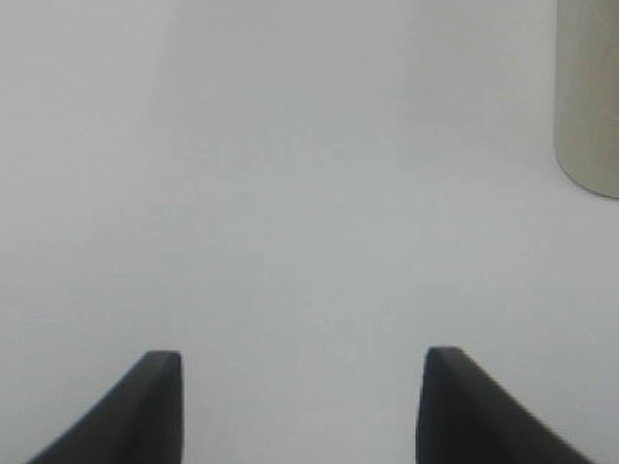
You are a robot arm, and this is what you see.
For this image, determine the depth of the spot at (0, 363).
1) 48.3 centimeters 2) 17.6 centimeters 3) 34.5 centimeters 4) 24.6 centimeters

3

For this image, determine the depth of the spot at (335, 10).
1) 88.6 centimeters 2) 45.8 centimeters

2

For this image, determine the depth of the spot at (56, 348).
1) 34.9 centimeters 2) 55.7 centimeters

1

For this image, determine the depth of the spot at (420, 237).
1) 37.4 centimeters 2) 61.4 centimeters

1

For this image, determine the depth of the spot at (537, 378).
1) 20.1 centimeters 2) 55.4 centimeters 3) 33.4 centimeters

3

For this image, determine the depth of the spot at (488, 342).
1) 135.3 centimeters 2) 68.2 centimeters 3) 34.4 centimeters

3

